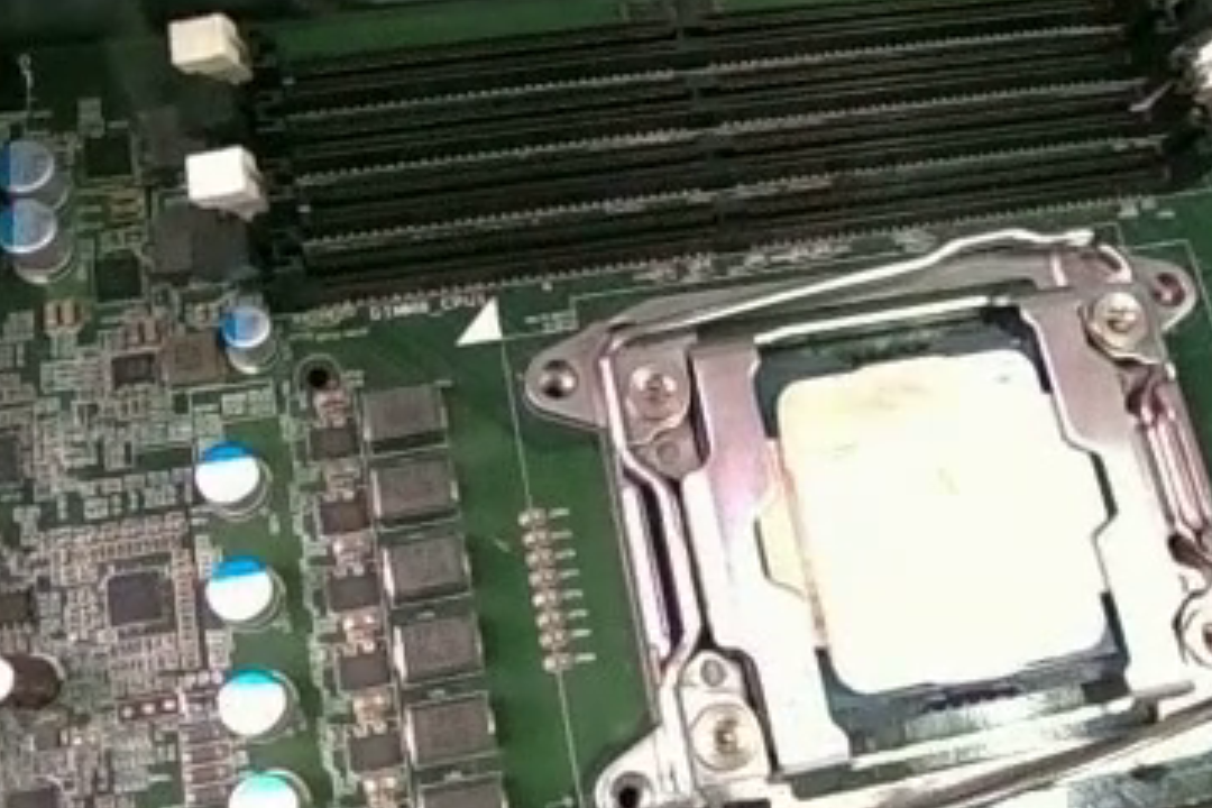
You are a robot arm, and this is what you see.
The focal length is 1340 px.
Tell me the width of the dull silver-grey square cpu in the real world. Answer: 4.9 cm
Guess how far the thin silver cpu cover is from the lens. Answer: 17.9 cm
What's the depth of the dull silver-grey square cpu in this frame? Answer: 18.0 cm
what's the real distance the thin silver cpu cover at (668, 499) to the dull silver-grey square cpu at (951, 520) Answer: 3.8 cm
